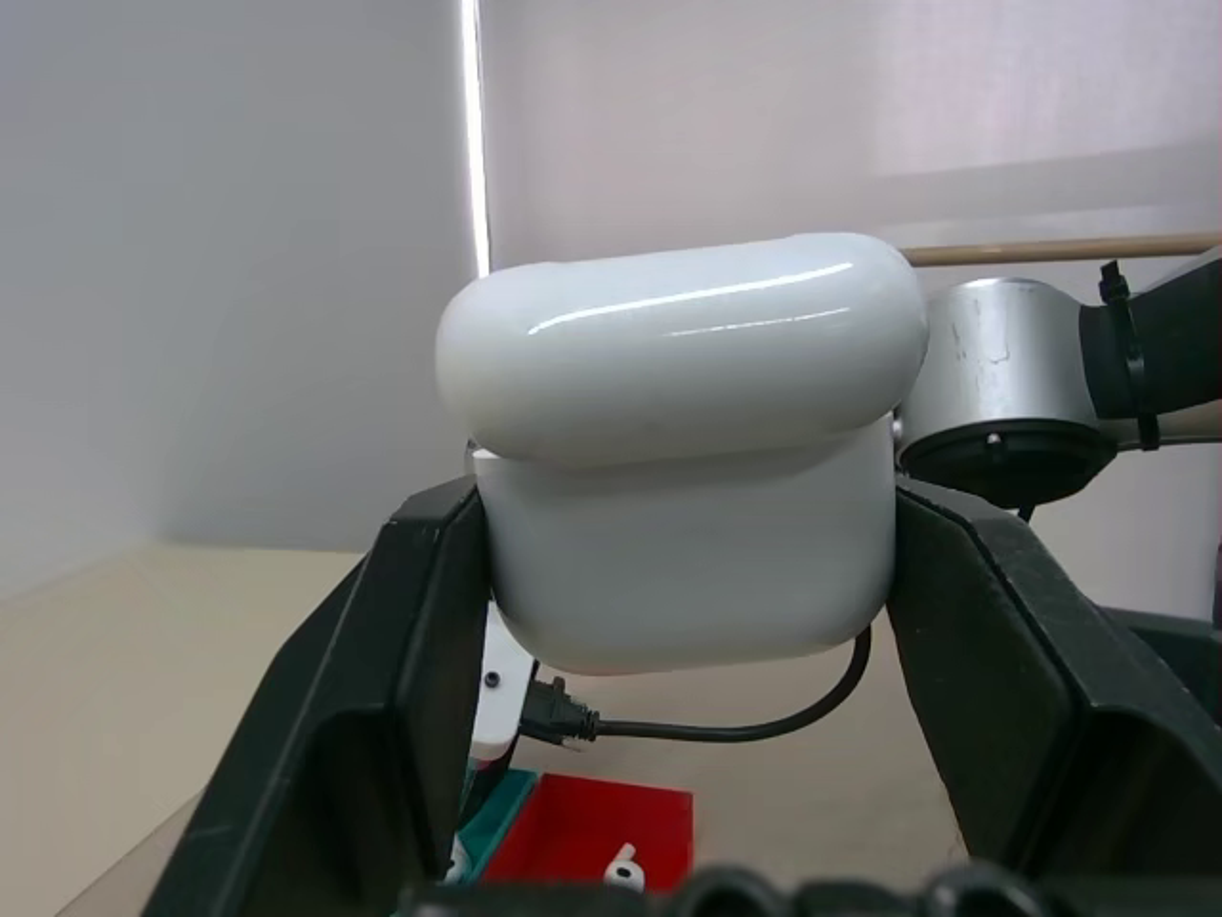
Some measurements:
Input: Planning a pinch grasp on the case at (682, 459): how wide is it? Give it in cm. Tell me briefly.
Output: Something like 4.7 cm.
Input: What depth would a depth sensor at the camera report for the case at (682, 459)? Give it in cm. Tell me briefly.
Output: 8.5 cm or so.
